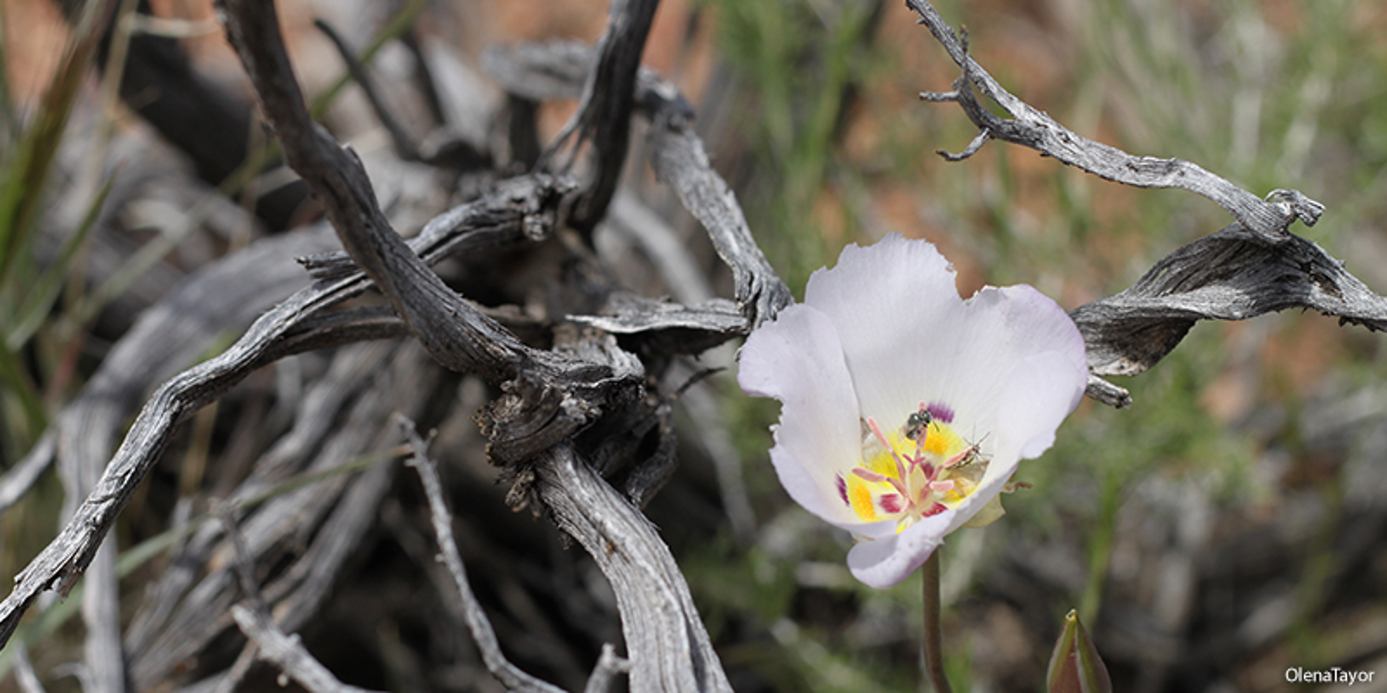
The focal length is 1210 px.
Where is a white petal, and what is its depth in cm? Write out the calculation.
Position in the image: (807, 406)
Endpoints: (784, 310), (836, 524)
Span in the image = √((836 - 784)² + (524 - 310)²) = 220 px
Physical span ≈ 3.1 cm
Depth = focal length · physical span / span in the image = 1210 · 3.1 / 220 = 17.1 cm
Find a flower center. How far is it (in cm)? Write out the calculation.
Position in the image: (912, 470)
Endpoints: (843, 499), (976, 444)
Span in the image = √((976 - 843)² + (499 - 444)²) = 144 px
Physical span ≈ 2.2 cm
Depth = focal length · physical span / span in the image = 1210 · 2.2 / 144 = 18.5 cm
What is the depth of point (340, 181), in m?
0.144
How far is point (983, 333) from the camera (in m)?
0.177
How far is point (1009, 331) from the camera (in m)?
0.173
